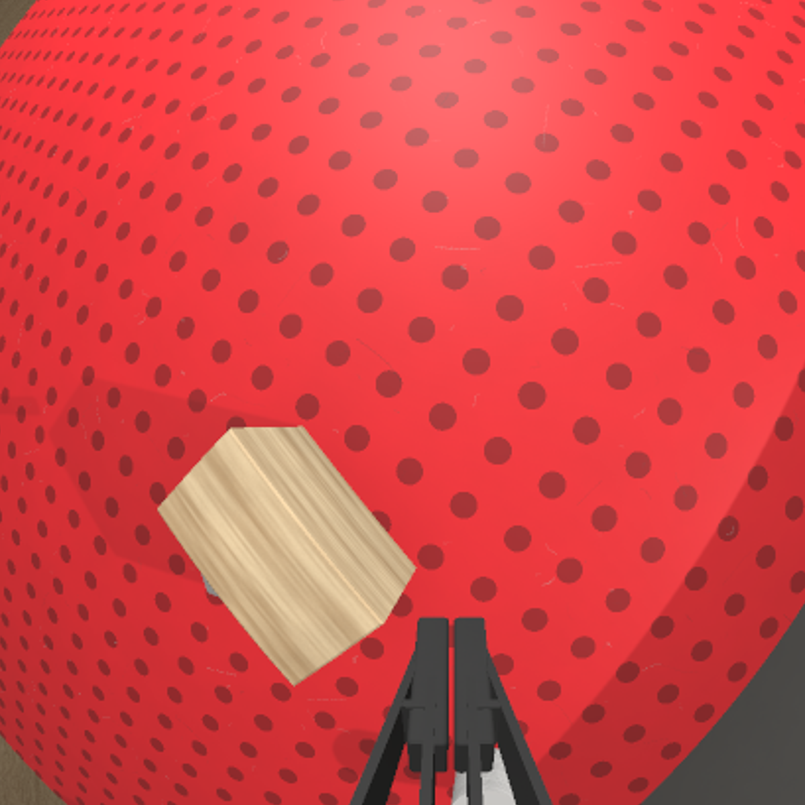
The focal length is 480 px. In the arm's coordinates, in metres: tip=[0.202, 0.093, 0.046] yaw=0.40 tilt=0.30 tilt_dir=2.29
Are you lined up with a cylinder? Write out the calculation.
Cylinder: at (493, 798)
Where the gripper would land: (477, 518)
Gap right in the image ~ 0.013 m
Gap up in the image ~ -0.149 m
Image right, in the arm's axes = (cos(yaw), sin(yaw)) = (cos(0.40), sin(0.40)) = (0.921, 0.389)
Image up, in the arm's axes = (-sin(yaw), cos(yaw)) = (-0.389, 0.921)
Move = gap right * image right + gap up * image up = 0.013 * (0.921, 0.389) + (-0.149) * (-0.389, 0.921) = (0.070, -0.132) m
Target = tip + move = (0.202, 0.093) + (0.070, -0.132) = (0.272, -0.039) m
Length of the move = sqrt(0.070**2 + (-0.132)**2) = 0.149 m
Lined up (within 0.02 m)? 0.149 >= 0.02, so no
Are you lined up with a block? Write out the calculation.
Block: at (288, 546)
Where the gripper would land: (477, 518)
Gap right in the image ~ -0.068 m
Gap up in the image ~ 0.003 m
Image right, in the arm's axes = (cos(yaw), sin(yaw)) = (cos(0.40), sin(0.40)) = (0.921, 0.389)
Image up, in the arm's axes = (-sin(yaw), cos(yaw)) = (-0.389, 0.921)
Move = gap right * image right + gap up * image up = -0.068 * (0.921, 0.389) + 0.003 * (-0.389, 0.921) = (-0.064, -0.024) m
Target = tip + move = (0.202, 0.093) + (-0.064, -0.024) = (0.138, 0.069) m
Length of the move = sqrt((-0.064)**2 + (-0.024)**2) = 0.068 m
Lined up (within 0.02 m)? 0.068 >= 0.02, so no
